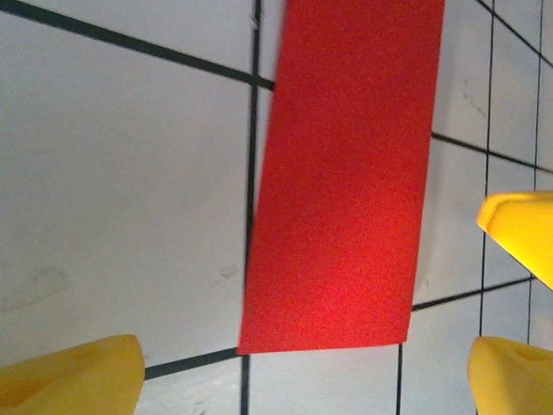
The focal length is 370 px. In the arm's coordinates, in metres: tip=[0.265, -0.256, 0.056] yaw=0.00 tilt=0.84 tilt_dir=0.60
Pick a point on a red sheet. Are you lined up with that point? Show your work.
Red sheet: at (331, 273)
Spot straight below the gripper: (210, 315)
Offset right in the image ≈ 0.059 m
Offset up in the image ≈ 0.008 m
Image right, in the arm's axes = (cos(yaw), sin(yaw)) = (cos(0.00), sin(0.00)) = (1.000, 0.000)
Image up, in the arm's axes = (-sin(yaw), cos(yaw)) = (0.000, 1.000)
Move = offset right * image right + offset up * image up = 0.059 * (1.000, 0.000) + 0.008 * (0.000, 1.000) = (0.059, 0.008) m
Target = tip + move = (0.265, -0.256) + (0.059, 0.008) = (0.324, -0.248) m
Length of the move = sqrt(0.059^2 + 0.008^2) = 0.060 m
Lined up (within 0.02 m)? 0.060 >= 0.02, so no
